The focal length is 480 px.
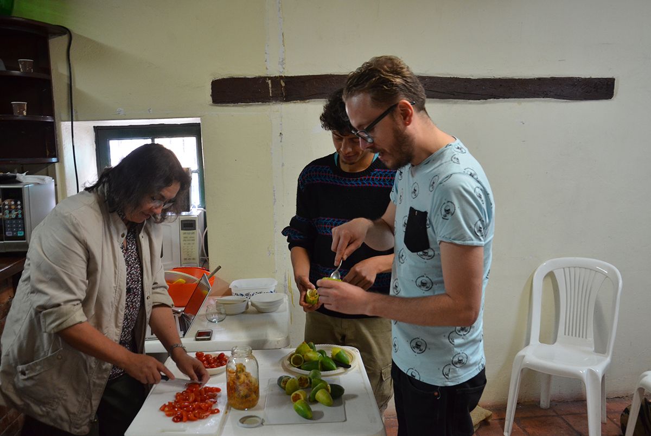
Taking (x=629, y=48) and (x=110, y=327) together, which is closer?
(x=110, y=327)

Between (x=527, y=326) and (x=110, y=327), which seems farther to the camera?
(x=527, y=326)

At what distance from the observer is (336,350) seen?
1.82 m

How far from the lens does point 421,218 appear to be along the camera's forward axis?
55.4 inches

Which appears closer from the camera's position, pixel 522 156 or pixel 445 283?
pixel 445 283

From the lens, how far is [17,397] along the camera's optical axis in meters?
1.70

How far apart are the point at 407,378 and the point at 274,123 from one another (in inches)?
73.4

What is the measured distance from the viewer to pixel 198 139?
142 inches

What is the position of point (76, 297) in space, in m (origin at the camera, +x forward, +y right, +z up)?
(1.58, -0.82, -0.26)

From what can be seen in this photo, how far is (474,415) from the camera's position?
3008mm

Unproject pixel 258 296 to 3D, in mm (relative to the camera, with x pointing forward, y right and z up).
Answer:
(2455, -342, -402)

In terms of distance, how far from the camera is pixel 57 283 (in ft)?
5.11

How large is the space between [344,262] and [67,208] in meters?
1.09

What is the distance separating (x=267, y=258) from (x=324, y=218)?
989 millimetres

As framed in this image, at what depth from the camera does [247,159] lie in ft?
9.64

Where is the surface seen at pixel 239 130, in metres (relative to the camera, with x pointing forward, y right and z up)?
(2.92, -0.52, 0.53)

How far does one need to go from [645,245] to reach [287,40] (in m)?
2.71

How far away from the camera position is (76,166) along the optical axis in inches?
118

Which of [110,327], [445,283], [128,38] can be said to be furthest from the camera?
[128,38]

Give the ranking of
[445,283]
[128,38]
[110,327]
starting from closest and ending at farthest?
[445,283] → [110,327] → [128,38]

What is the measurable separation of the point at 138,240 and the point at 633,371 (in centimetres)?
335

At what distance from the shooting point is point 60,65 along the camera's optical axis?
2.77 metres

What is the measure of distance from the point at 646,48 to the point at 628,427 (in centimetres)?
230
